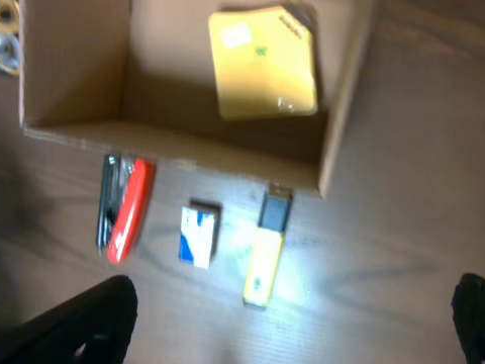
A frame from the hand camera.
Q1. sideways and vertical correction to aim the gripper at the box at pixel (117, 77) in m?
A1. left 0.147 meters, then up 0.036 meters

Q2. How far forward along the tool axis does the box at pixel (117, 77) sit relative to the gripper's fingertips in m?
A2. approximately 0.212 meters

